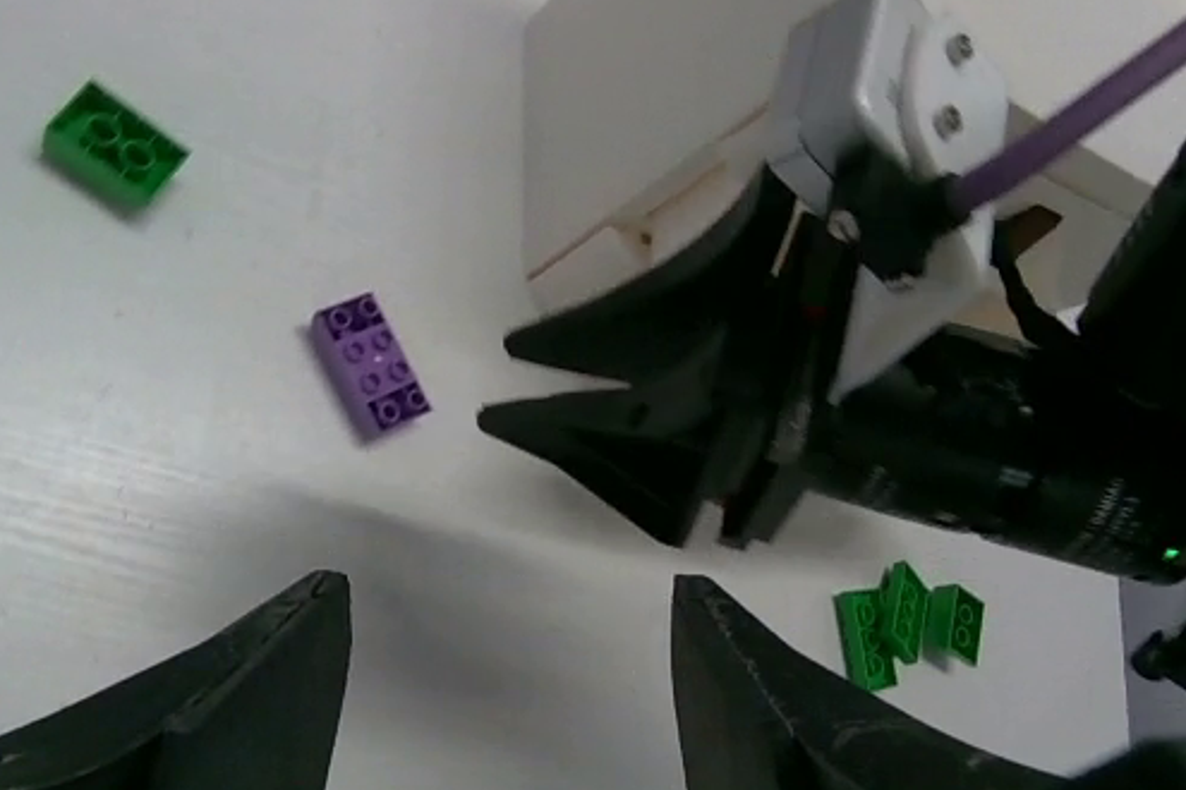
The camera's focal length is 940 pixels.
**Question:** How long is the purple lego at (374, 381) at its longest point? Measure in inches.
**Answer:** Maybe 2.4 in.

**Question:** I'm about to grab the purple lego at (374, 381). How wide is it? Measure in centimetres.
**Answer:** Maybe 3.5 cm.

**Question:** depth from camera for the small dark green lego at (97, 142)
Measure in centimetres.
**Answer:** I'd estimate 38.6 cm.

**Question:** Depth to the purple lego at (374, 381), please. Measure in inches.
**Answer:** About 17.2 in.

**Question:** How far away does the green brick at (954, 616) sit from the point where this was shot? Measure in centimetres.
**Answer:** About 62.5 cm from the camera.

